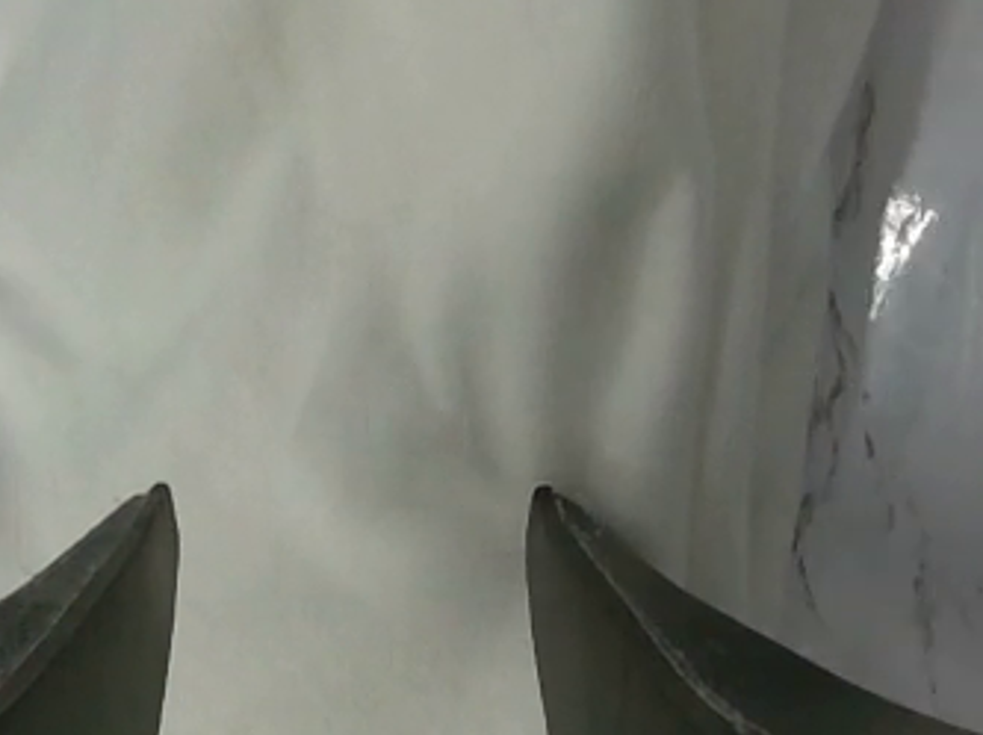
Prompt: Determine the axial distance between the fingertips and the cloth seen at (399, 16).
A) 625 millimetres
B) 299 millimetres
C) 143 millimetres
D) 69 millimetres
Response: D

